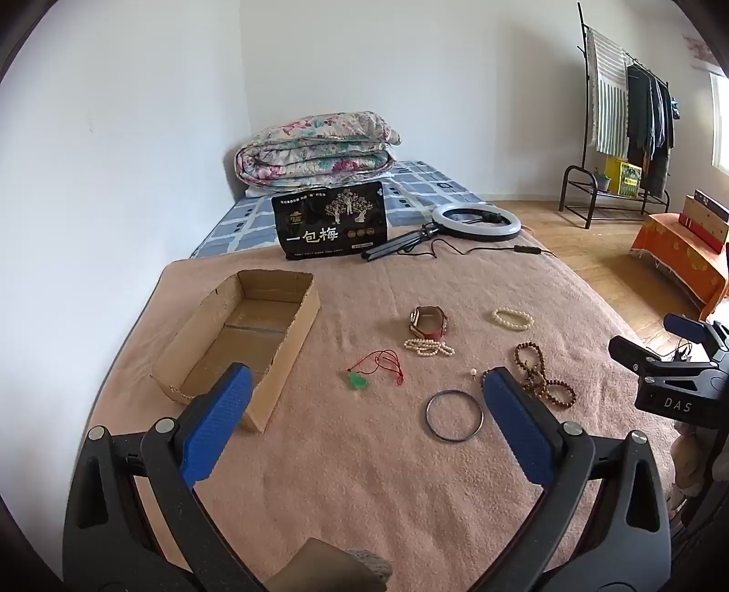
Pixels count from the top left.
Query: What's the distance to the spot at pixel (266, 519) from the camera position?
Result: 19.8 cm
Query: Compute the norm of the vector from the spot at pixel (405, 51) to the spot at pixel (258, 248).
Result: 150.9 cm
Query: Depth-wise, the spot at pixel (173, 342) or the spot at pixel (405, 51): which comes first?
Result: The spot at pixel (173, 342)
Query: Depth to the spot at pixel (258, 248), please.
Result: 67.2 cm
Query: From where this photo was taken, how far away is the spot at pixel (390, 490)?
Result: 22.6 cm
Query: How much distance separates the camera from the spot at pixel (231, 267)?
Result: 60.7 cm
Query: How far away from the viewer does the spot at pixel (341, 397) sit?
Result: 32.6 cm
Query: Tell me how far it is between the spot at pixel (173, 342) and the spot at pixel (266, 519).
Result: 27.0 cm
